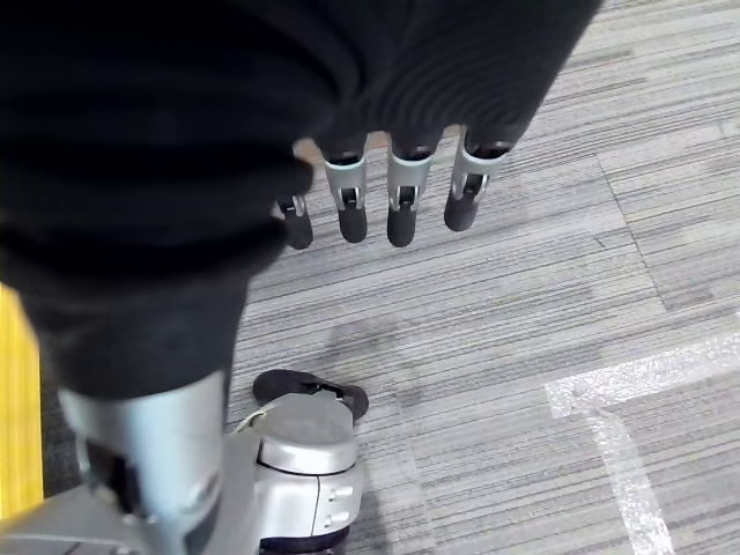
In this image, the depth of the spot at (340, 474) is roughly 252 millimeters.
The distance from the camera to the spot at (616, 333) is 534 millimeters.
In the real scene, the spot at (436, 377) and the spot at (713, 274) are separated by 437 millimeters, point to point.
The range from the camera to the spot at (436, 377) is 544 millimeters.
